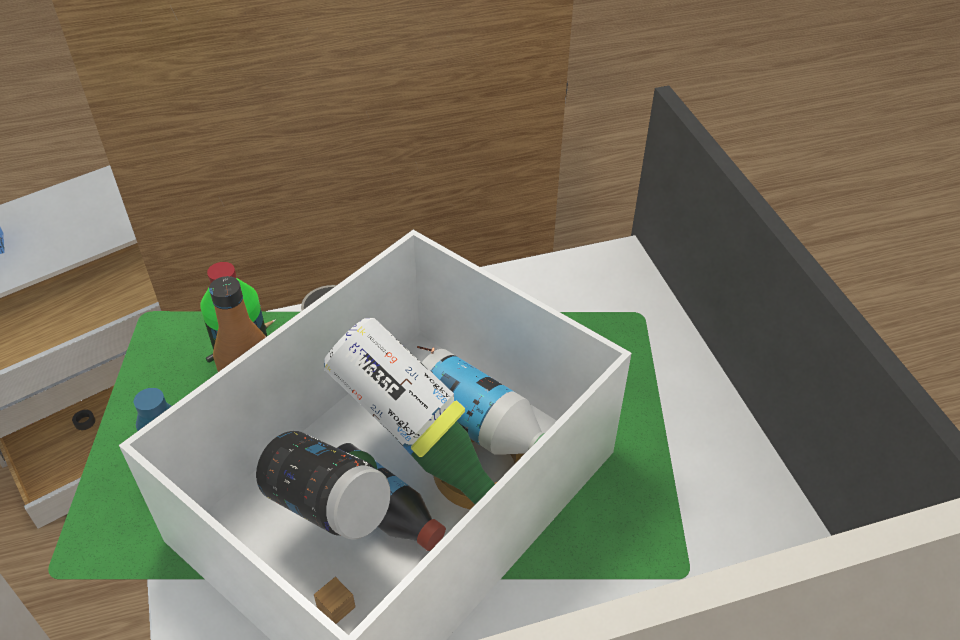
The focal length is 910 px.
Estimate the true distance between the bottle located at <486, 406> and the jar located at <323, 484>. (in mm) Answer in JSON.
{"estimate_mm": 212}

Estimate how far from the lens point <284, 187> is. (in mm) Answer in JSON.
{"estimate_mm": 1476}

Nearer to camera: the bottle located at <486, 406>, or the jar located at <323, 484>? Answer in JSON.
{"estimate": "jar"}

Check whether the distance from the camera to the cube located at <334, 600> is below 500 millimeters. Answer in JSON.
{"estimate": false}

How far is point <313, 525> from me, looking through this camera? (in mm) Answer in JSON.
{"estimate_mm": 970}

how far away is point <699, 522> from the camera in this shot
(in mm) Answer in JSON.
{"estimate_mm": 979}

